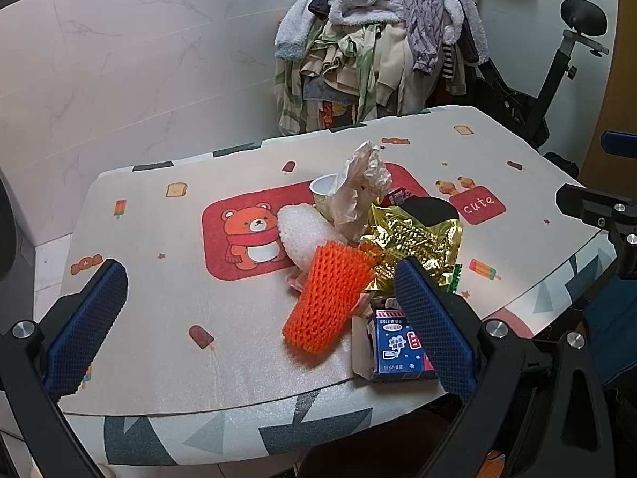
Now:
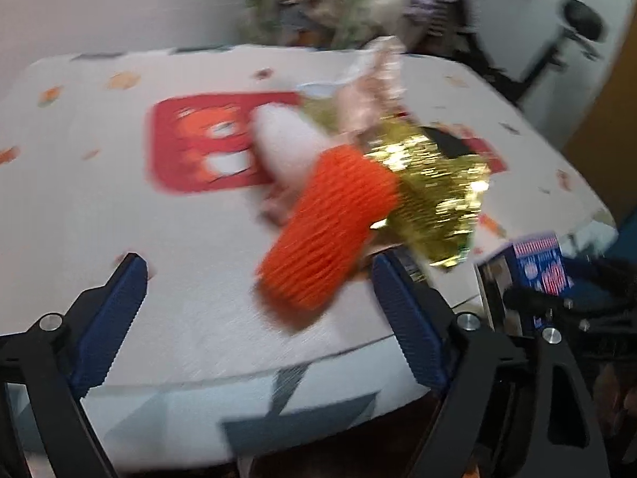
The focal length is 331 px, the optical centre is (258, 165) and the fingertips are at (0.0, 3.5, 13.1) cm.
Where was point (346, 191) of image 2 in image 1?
[332, 274]
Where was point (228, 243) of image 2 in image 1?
[266, 312]
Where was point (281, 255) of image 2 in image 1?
[293, 320]
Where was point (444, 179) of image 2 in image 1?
[424, 246]
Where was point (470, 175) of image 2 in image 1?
[443, 239]
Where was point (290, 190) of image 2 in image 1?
[303, 272]
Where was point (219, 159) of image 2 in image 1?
[257, 250]
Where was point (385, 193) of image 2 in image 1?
[363, 271]
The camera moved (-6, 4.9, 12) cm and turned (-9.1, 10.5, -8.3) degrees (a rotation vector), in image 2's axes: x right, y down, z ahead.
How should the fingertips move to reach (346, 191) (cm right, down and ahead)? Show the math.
Same point in image 1: (332, 274)
Lens distortion: small
Without the rotation = (332, 274) rotated by (9.1, -10.5, 8.3) degrees = (257, 221)
Parallax in x = 257 − 346 = -89 px
Pixels from centre = 257 − 258 = -1 px
Depth = (focal length × move right − pixels from centre × move ahead) ÷ parallax = (331 × (-6) − (-1) × 12) ÷ (-89) = (-1986 − (-12)) ÷ (-89) = -1974 ÷ (-89) = 22.2 cm
Right of the camera ≈ 6.1 cm
Down from the camera ≈ 1.8 cm
From the fingertips = (right, down, depth) − fingertips = (6.1, 1.8, 22.2) − (0.0, 3.5, 13.1) = (6.1, -1.7, 9.1) cm
Between the fingers? no
